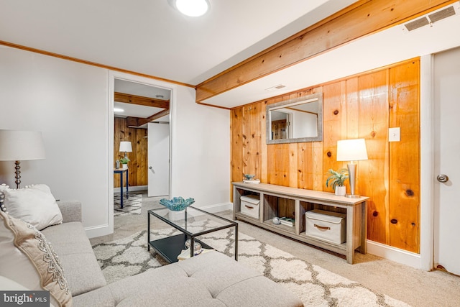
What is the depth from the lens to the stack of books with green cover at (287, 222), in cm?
285.2
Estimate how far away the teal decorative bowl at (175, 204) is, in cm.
223.0
